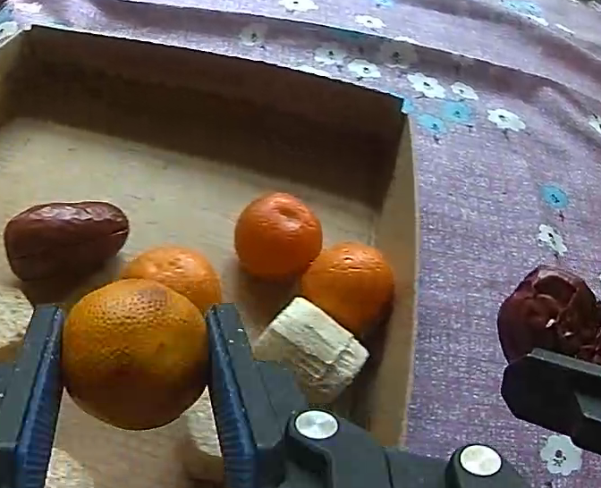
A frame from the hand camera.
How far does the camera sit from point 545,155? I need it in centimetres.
I'd estimate 32.2 cm.
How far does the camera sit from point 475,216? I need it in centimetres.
I'd estimate 27.6 cm.
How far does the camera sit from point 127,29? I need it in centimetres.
I'd estimate 32.2 cm.
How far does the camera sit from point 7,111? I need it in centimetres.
I'd estimate 24.6 cm.
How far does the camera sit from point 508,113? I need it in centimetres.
I'd estimate 33.7 cm.
